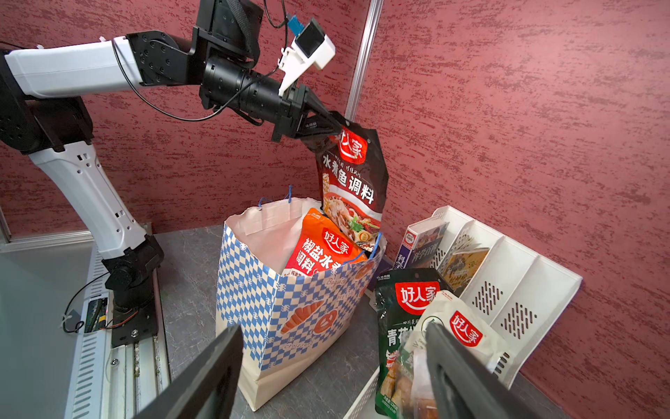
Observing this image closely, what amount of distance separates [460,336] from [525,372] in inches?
13.47

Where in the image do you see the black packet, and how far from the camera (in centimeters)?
(353,182), 41.9 centimeters

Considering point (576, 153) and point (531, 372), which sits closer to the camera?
point (576, 153)

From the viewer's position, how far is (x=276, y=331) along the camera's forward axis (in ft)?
1.12

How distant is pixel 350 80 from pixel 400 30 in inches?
9.31

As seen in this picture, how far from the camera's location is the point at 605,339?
50.3 cm

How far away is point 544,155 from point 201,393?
29.11 inches

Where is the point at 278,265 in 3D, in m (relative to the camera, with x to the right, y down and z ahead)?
(-0.125, 0.135, 0.560)

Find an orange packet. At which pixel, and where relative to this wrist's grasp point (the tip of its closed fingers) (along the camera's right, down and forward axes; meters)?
(323, 250), offset (-0.017, 0.047, 0.446)

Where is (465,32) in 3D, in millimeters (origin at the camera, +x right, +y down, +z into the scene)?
(374, -445, 649)

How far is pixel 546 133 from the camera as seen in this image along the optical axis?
1.778ft

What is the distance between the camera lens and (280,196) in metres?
1.01

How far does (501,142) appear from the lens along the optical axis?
61.3 centimetres

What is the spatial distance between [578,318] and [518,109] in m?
0.47

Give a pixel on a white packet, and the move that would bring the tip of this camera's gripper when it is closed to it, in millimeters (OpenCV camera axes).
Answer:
(466, 329), offset (273, 182, 377)

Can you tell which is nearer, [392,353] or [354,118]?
[392,353]

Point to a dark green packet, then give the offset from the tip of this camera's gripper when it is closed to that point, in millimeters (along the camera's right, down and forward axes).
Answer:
(398,318), offset (129, 152, 354)

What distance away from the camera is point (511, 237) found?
24.33 inches

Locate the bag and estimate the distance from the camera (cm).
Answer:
[276,315], 32.4 cm

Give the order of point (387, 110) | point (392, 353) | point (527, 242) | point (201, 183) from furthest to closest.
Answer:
point (387, 110) → point (201, 183) → point (527, 242) → point (392, 353)

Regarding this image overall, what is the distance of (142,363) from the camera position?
1.423 ft

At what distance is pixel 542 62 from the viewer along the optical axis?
1.754 ft
